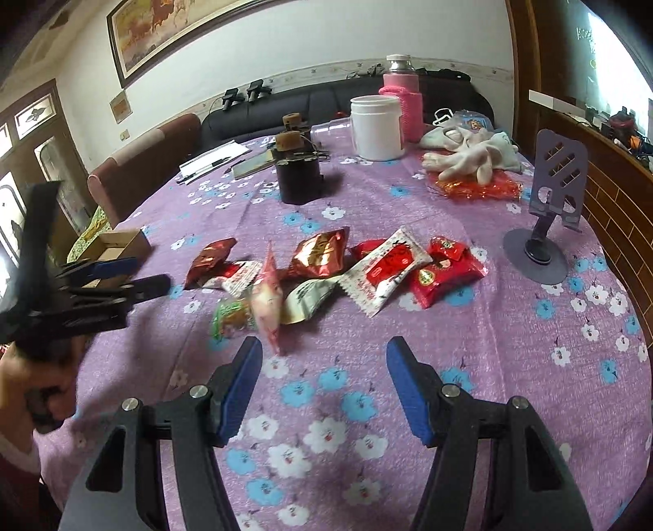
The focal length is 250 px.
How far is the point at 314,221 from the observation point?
27.7 centimetres

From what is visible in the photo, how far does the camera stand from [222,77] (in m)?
1.268

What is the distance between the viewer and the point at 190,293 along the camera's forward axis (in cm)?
24.1

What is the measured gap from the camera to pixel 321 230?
265 mm

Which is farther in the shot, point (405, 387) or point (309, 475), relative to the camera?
point (309, 475)

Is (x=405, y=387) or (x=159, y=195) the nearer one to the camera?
(x=405, y=387)

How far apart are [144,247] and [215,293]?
8.07 inches

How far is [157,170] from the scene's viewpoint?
124.4 cm

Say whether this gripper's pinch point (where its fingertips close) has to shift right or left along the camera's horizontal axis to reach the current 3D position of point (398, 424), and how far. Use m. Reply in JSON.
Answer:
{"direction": "right", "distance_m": 0.043}

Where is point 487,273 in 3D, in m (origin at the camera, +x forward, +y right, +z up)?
(0.177, 0.134, 0.001)

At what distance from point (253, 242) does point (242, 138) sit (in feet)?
4.630

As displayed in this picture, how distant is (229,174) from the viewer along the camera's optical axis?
48.3 cm

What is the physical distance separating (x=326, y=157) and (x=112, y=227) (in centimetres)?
147.0

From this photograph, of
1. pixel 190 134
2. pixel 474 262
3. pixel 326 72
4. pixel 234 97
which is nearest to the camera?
pixel 474 262

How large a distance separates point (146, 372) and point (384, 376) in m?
0.207

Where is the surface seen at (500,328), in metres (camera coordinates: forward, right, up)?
(0.151, 0.131, -0.040)

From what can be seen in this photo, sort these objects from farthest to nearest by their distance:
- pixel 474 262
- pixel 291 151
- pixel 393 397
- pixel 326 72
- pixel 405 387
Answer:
pixel 326 72 → pixel 291 151 → pixel 474 262 → pixel 393 397 → pixel 405 387

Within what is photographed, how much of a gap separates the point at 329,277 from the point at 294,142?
0.638ft

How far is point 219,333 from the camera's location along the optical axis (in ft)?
0.647

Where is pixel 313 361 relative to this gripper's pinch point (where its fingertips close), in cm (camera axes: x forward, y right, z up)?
(3.9, -0.9, -2.4)

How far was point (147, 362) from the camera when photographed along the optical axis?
185mm

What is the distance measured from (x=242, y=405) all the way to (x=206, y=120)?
6.128ft

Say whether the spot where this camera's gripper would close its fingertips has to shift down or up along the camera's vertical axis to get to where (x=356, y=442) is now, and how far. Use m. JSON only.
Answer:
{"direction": "down", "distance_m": 0.062}

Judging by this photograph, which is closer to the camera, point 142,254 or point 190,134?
point 142,254

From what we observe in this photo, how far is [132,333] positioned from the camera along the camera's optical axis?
214 millimetres

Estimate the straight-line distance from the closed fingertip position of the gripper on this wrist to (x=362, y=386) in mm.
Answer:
46

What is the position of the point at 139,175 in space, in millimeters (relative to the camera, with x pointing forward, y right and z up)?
(1120, -1116, 600)
